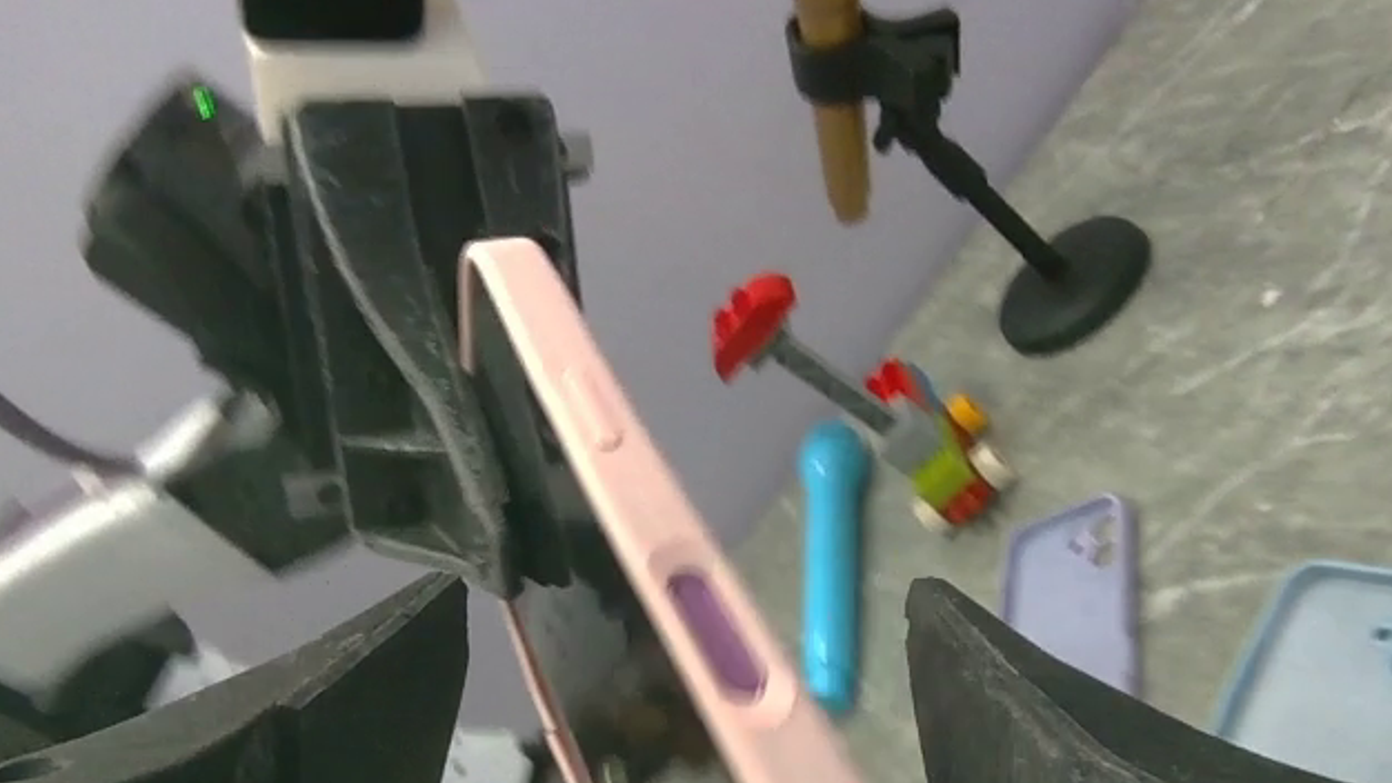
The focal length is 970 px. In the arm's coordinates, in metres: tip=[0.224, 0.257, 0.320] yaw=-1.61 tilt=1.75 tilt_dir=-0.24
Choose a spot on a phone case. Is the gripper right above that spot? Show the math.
Phone case: pixel (1348, 690)
Where the gripper would land: (683, 594)
Offset right in the image ≈ 0.032 m
Offset up in the image ≈ 0.145 m (as if seen from straight overhead; perspective puts the point's pixel below the landing spot)
Image right, in the arm's axes = (cos(yaw), sin(yaw)) = (cos(-1.61), sin(-1.61)) = (-0.039, -0.999)
Image up, in the arm's axes = (-sin(yaw), cos(yaw)) = (0.999, -0.039)
Move = offset right × image right + offset up × image up = 0.032 × (-0.039, -0.999) + 0.145 × (0.999, -0.039) = (0.144, -0.038) m
Goal = tip + move = (0.224, 0.257) + (0.144, -0.038) = (0.368, 0.219) m
Length of the move = √(0.144² + (-0.038)²) = 0.149 m
Lined up (within 0.02 m)? 0.149 ≥ 0.02, so no
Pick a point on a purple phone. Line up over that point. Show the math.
Purple phone: pixel (1072, 550)
Where the gripper would land: (683, 594)
Offset right in the image ≈ -0.042 m (as if seen from straight overhead; perspective puts the point's pixel right of the landing spot)
Offset up in the image ≈ 0.294 m
Image right, in the arm's axes = (cos(yaw), sin(yaw)) = (cos(-1.61), sin(-1.61)) = (-0.039, -0.999)
Image up, in the arm's axes = (-sin(yaw), cos(yaw)) = (0.999, -0.039)
Move = offset right × image right + offset up × image up = -0.042 × (-0.039, -0.999) + 0.294 × (0.999, -0.039) = (0.295, 0.030) m
Goal = tip + move = (0.224, 0.257) + (0.295, 0.030) = (0.519, 0.287) m
Length of the move = √(0.295² + 0.030²) = 0.297 m
Lined up to begin with (within 0.02 m)? 0.297 ≥ 0.02, so no
